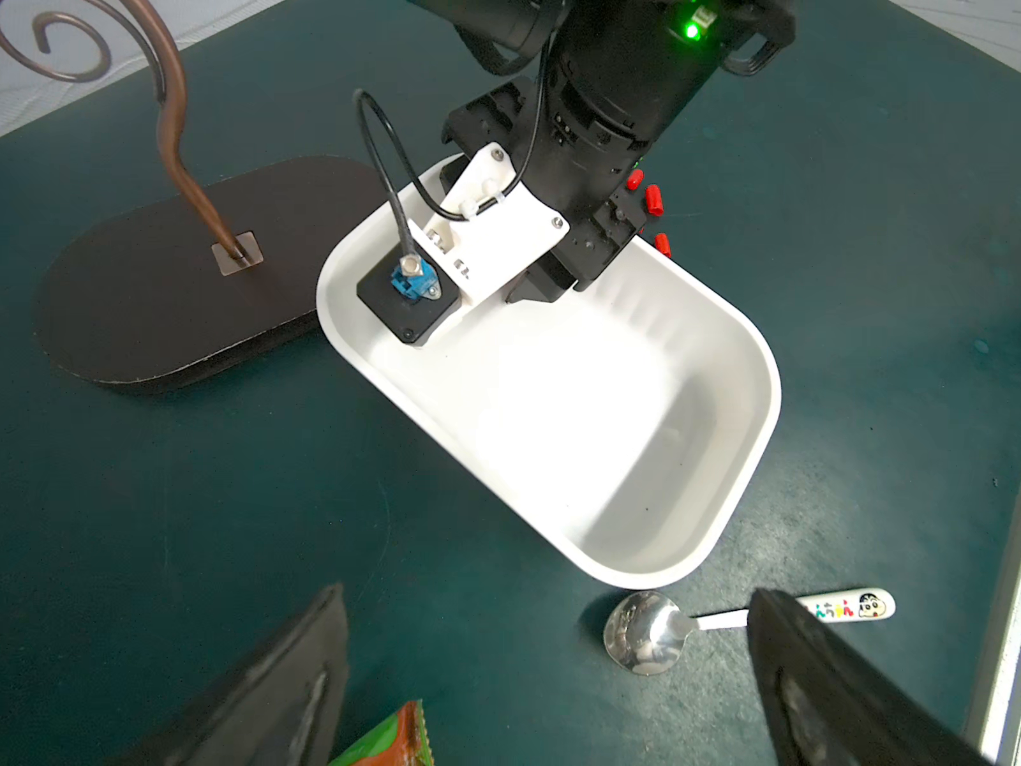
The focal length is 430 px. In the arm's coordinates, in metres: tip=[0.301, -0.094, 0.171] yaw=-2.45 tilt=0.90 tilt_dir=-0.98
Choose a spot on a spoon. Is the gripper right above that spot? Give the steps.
Spoon: pixel (647, 631)
Where the gripper would land: (520, 595)
Error right in the picture: about 0.065 m
Error up in the picture: about -0.017 m
Picture right, in the arm's axes = (cos(yaw), sin(yaw)) = (cos(-2.45), sin(-2.45)) = (-0.770, -0.638)
Picture up, in the arm's axes = (-sin(yaw), cos(yaw)) = (0.638, -0.770)
Move = error right * picture right + error up * picture up = 0.065 * (-0.770, -0.638) + (-0.017) * (0.638, -0.770) = (-0.061, -0.028) m
Goal = tip + move = (0.301, -0.094) + (-0.061, -0.028) = (0.240, -0.122) m
Length of the move = sqrt((-0.061)^2 + (-0.028)^2) = 0.067 m
Lined up (within 0.02 m)? 0.067 >= 0.02, so no
